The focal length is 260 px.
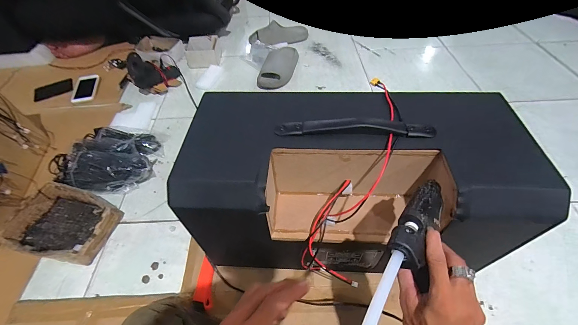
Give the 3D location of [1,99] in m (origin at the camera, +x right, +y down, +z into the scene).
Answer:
(-0.818, -0.180, 0.748)

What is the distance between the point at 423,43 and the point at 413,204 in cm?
121.8

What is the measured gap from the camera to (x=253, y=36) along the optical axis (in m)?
1.289

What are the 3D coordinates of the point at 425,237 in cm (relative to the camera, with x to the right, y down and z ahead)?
(15.3, 8.3, 29.3)

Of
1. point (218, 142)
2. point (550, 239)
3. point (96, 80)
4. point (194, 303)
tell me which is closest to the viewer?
point (218, 142)

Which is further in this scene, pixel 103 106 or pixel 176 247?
pixel 103 106

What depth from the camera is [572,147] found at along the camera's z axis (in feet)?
2.796

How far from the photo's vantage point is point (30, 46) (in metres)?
1.234

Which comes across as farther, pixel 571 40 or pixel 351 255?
pixel 571 40

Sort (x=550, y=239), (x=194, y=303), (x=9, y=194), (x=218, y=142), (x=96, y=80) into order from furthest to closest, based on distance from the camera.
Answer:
(x=96, y=80) > (x=9, y=194) > (x=550, y=239) > (x=194, y=303) > (x=218, y=142)

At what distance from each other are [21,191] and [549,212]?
1.227 meters

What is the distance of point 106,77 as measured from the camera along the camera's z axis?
1157 millimetres

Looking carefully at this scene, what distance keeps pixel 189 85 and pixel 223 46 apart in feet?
1.152

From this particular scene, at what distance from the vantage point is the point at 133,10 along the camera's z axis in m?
1.190

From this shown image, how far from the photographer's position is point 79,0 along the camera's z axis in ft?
4.271

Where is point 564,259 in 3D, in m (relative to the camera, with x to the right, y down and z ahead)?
(0.643, 0.227, 0.614)

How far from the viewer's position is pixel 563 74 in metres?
1.083

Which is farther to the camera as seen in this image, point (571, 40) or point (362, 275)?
point (571, 40)

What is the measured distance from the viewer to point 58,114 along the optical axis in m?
1.033

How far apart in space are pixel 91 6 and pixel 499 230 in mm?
1839

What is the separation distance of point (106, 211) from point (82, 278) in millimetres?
161

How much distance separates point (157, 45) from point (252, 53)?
507 mm

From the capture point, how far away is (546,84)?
3.416 feet
